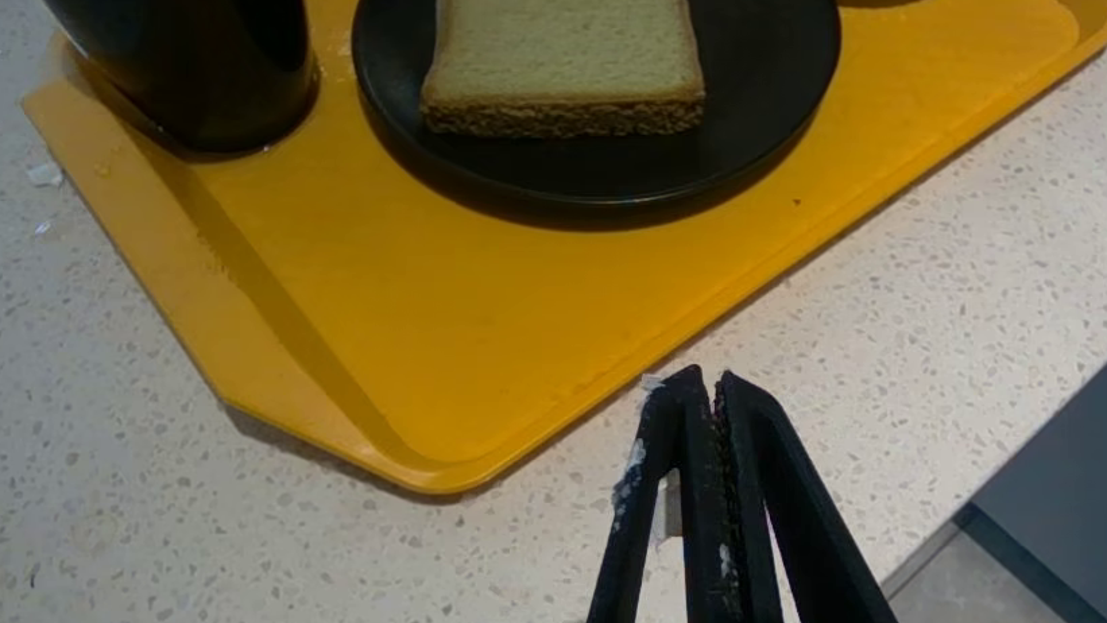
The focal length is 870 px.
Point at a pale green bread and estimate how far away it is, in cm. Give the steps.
Pixel: (565, 61)
Edges: (437, 39), (693, 39)
Span in the image = 693 - 437 = 256 px
Real span ≈ 10.2 cm
Depth = focal length · real span / span in the image = 870 · 10.2 / 256 = 34.7 cm
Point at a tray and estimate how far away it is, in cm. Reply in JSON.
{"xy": [409, 324], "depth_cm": 31.3}
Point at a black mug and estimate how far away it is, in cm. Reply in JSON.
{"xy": [181, 11], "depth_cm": 28.5}
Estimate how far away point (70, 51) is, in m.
0.340
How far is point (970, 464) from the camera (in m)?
0.292
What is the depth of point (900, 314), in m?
0.319
